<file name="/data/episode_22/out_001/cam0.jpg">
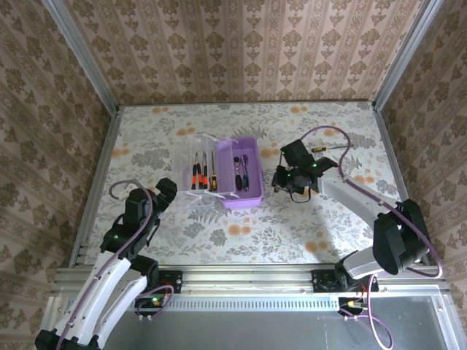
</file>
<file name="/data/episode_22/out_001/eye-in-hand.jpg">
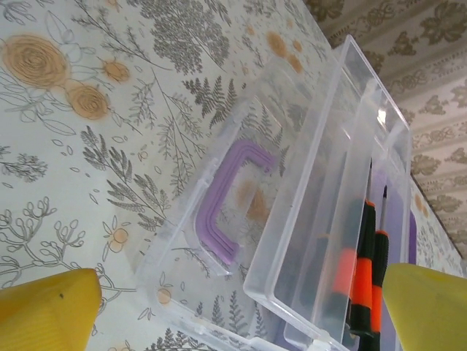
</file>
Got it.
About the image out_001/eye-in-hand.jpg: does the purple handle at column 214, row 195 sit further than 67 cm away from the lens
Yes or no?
no
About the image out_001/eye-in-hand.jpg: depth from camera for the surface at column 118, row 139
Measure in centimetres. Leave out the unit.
22.4
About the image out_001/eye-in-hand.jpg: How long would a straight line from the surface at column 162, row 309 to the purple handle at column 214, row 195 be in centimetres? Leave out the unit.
10.6
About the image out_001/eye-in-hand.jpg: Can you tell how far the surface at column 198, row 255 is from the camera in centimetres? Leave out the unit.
24.8
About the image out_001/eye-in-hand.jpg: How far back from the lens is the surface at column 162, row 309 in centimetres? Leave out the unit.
21.8
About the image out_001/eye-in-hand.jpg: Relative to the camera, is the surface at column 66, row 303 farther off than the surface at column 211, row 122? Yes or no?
no
